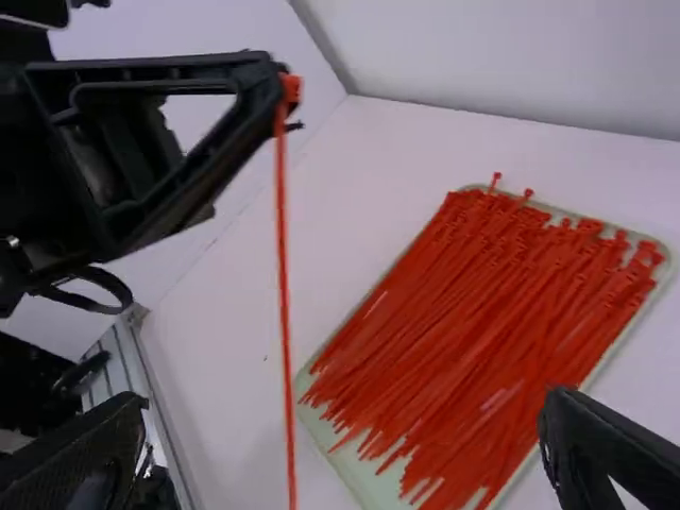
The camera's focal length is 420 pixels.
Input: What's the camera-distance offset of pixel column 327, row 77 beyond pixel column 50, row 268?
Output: about 28.6 inches
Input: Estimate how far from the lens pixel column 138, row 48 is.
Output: about 26.3 inches
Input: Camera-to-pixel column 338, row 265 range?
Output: about 24.3 inches
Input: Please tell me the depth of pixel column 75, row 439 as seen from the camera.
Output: about 2.8 inches
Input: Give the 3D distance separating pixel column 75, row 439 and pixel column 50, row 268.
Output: about 3.5 inches
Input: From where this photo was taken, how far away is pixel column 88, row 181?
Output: about 5.4 inches
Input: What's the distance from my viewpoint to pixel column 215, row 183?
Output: about 5.8 inches
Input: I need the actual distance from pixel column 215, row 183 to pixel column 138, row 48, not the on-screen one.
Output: about 26.4 inches
